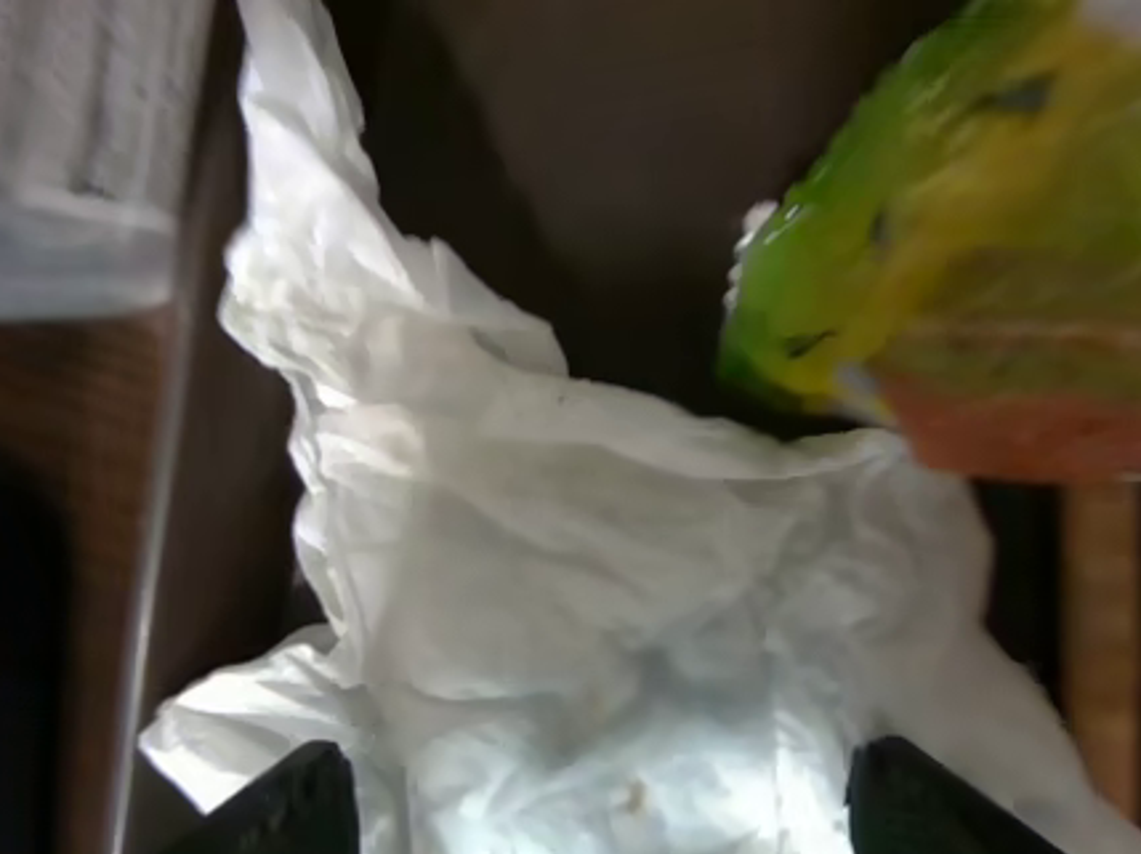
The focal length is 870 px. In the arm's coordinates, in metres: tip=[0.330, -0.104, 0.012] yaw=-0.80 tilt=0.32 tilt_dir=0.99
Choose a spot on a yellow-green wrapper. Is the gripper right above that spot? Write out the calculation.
Yellow-green wrapper: at (1094, 240)
Spot straight below the gripper: (586, 786)
Offset right in the image ~ 0.042 m
Offset up in the image ~ 0.056 m
Image right, in the arm's axes = (cos(yaw), sin(yaw)) = (cos(-0.80), sin(-0.80)) = (0.697, -0.717)
Image up, in the arm's axes = (-sin(yaw), cos(yaw)) = (0.717, 0.697)
Move = offset right * image right + offset up * image up = 0.042 * (0.697, -0.717) + 0.056 * (0.717, 0.697) = (0.069, 0.009) m
Target = tip + move = (0.330, -0.104) + (0.069, 0.009) = (0.399, -0.095) m
Length of the move = sqrt(0.069**2 + 0.009**2) = 0.070 m
Lined up (within 0.02 m)? 0.070 >= 0.02, so no
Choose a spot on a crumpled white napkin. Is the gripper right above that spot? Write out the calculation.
Crumpled white napkin: at (589, 613)
Spot straight below the gripper: (586, 786)
Offset right in the image ~ 0.000 m
Offset up in the image ~ 0.018 m
Image right, in the arm's axes = (cos(yaw), sin(yaw)) = (cos(-0.80), sin(-0.80)) = (0.697, -0.717)
Image up, in the arm's axes = (-sin(yaw), cos(yaw)) = (0.717, 0.697)
Move = offset right * image right + offset up * image up = 0.000 * (0.697, -0.717) + 0.018 * (0.717, 0.697) = (0.013, 0.013) m
Target = tip + move = (0.330, -0.104) + (0.013, 0.013) = (0.343, -0.091) m
Length of the move = sqrt(0.013**2 + 0.013**2) = 0.018 m
Lined up (within 0.02 m)? 0.018 < 0.02, so yes
